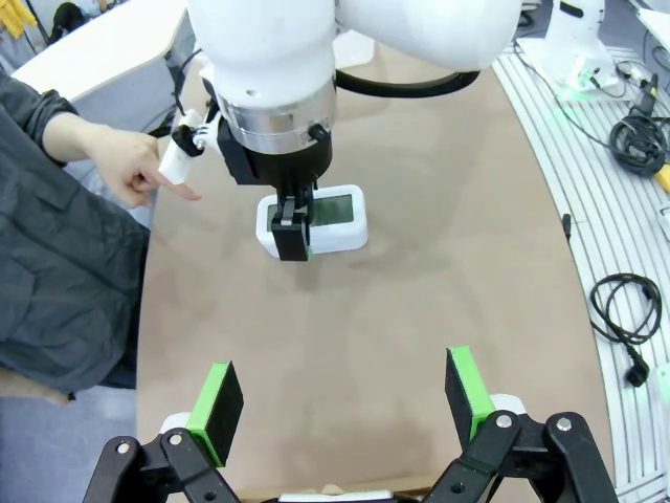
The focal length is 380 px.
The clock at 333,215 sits 0.46m from the camera.
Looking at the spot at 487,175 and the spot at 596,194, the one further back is the spot at 596,194.
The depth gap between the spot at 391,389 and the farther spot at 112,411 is 0.94m.
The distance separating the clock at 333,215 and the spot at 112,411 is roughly 1.50m.
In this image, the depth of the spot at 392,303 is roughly 0.45m.
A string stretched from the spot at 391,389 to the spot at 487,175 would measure 0.32m.
